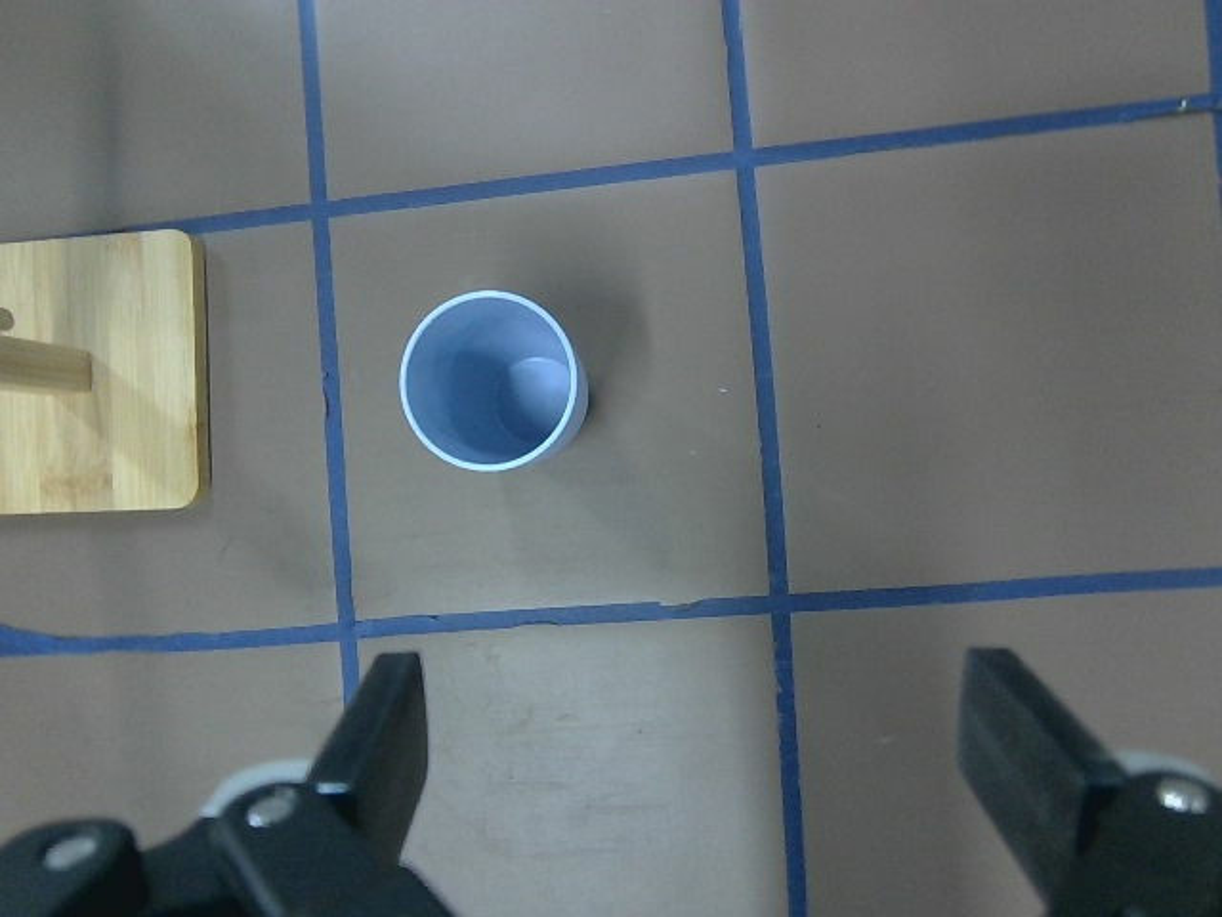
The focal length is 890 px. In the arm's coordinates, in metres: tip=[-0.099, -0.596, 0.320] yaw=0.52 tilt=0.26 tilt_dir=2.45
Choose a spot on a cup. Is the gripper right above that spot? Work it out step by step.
Cup: at (493, 396)
Where the gripper would land: (719, 549)
Error right in the image ≈ -0.121 m
Error up in the image ≈ 0.083 m
Image right, in the arm's axes = (cos(yaw), sin(yaw)) = (cos(0.52), sin(0.52)) = (0.868, 0.497)
Image up, in the arm's axes = (-sin(yaw), cos(yaw)) = (-0.497, 0.868)
Move = error right * image right + error up * image up = -0.121 * (0.868, 0.497) + 0.083 * (-0.497, 0.868) = (-0.146, 0.012) m
Target = tip + move = (-0.099, -0.596) + (-0.146, 0.012) = (-0.245, -0.584) m
Distance to move = sqrt((-0.146)^2 + 0.012^2) = 0.146 m
Lined up (within 0.02 m)? 0.146 >= 0.02, so no
